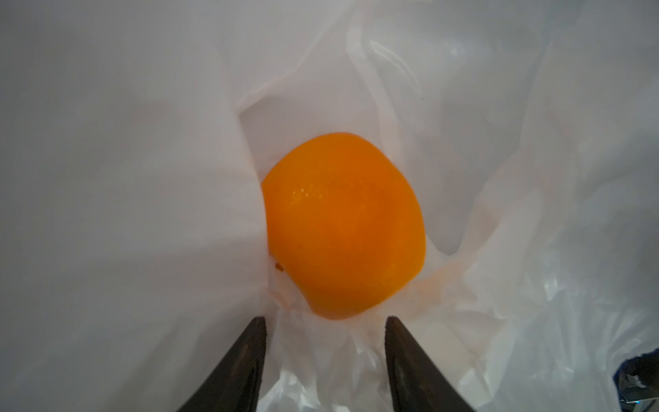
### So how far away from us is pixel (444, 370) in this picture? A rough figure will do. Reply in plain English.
I'd say 16 cm.

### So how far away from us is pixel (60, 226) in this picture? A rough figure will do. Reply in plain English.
I'd say 10 cm.

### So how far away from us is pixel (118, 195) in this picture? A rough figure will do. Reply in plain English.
I'd say 11 cm.

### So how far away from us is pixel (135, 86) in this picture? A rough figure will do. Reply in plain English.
I'd say 11 cm.

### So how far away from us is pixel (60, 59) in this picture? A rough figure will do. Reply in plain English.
I'd say 10 cm.

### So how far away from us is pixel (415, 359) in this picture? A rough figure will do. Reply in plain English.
I'd say 7 cm.

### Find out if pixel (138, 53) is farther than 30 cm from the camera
no

